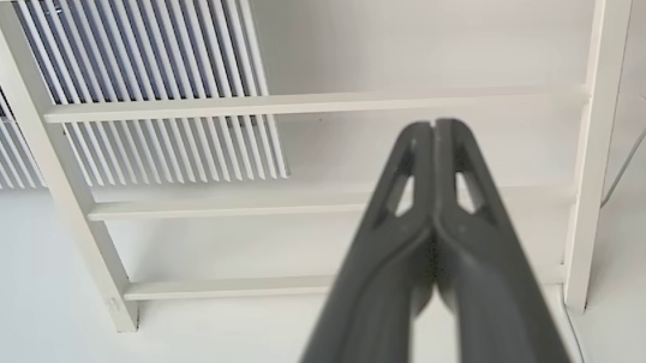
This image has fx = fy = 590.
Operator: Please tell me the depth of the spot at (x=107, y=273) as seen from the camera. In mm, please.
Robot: 1140 millimetres
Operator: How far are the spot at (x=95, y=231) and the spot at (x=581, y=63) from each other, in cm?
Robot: 91.2 centimetres
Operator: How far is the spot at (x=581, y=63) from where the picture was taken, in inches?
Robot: 40.0 inches
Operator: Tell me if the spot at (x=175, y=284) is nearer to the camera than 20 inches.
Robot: no
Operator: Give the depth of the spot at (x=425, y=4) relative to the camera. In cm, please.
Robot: 99.6 centimetres
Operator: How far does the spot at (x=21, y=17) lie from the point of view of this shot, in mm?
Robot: 903 millimetres
